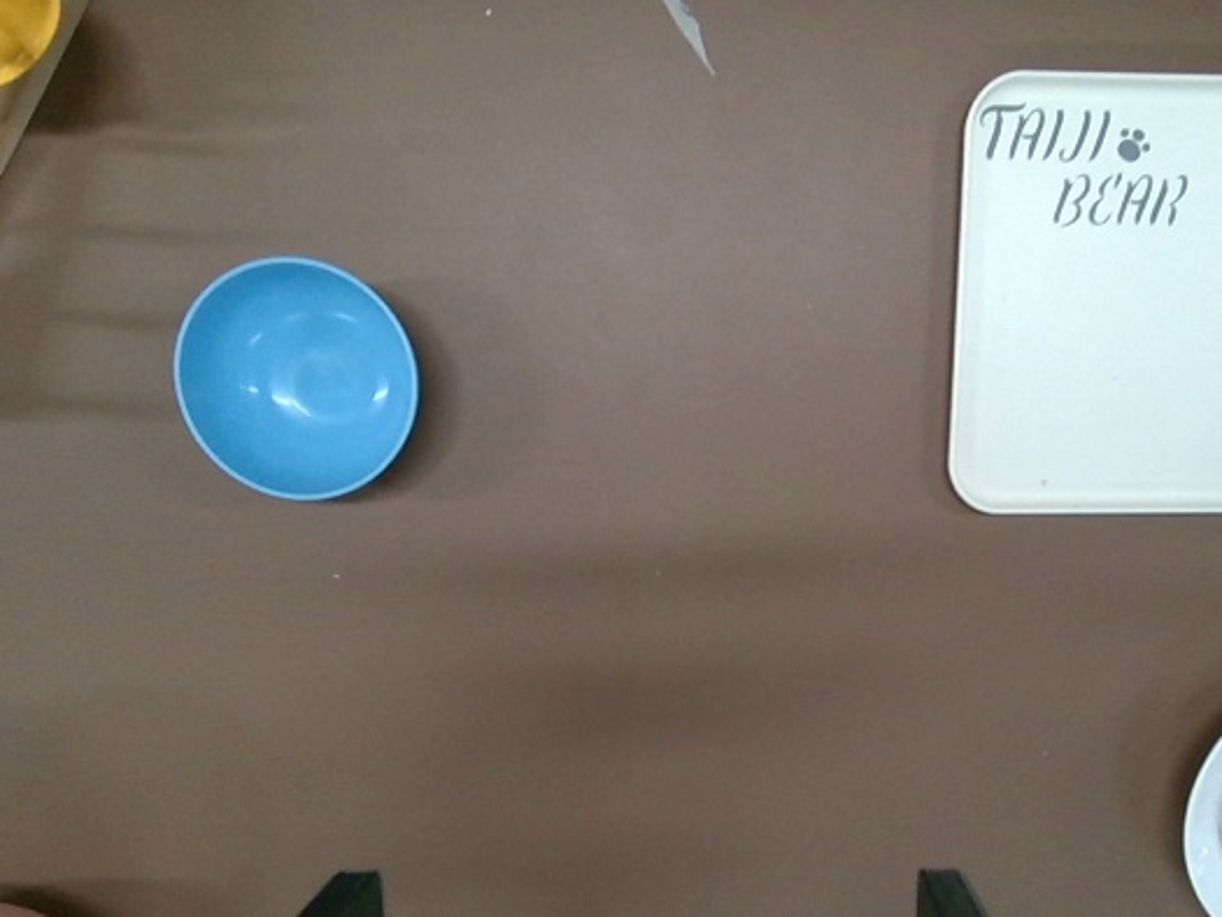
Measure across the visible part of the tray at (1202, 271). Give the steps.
True size ≈ 26.7 cm
Edges: (1197, 75), (1197, 510)
Size in pixels = 510 − 75 = 435 px
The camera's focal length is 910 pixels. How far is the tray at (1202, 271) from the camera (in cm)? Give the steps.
Distance from the camera = focal length × true size ÷ size in pixels = 910 × 26.7 ÷ 435 = 55.9 cm
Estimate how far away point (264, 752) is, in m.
0.595
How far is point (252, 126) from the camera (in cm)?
52.3
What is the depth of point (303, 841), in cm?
60.8
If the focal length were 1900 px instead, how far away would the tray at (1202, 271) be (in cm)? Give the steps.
Distance from the camera = focal length × true size ÷ size in pixels = 1900 × 26.7 ÷ 435 = 116.6 cm
